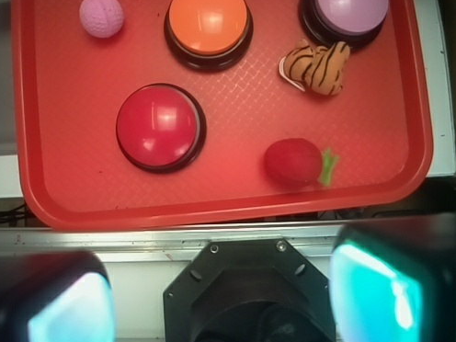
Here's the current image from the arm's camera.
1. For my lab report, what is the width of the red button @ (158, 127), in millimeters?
around 82mm
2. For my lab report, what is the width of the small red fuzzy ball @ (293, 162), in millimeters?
around 52mm
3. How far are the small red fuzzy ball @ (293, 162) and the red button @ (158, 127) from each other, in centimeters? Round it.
around 12cm
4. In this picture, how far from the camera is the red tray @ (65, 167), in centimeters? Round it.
around 30cm
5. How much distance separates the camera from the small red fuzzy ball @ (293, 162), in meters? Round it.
around 0.26m
